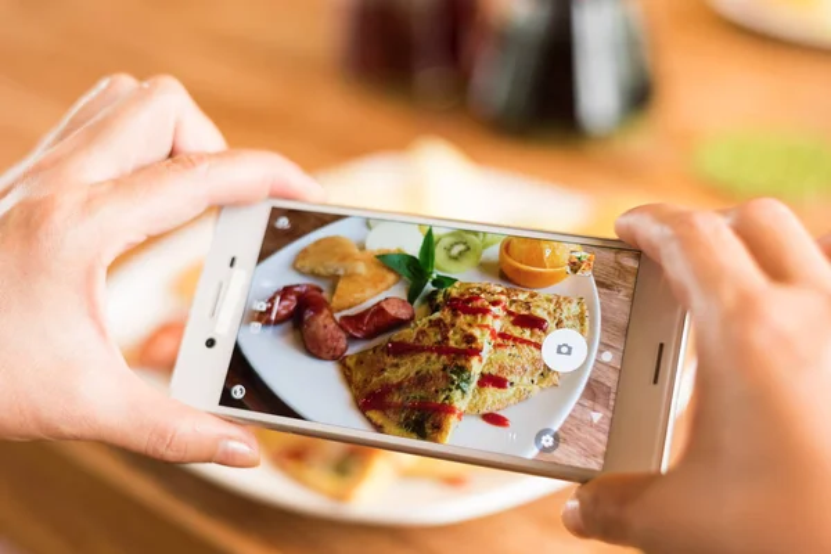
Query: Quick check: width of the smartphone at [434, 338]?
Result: 6.8 centimetres
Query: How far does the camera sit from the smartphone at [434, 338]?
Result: 41.3 centimetres
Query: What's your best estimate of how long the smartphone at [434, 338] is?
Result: 14.3 centimetres
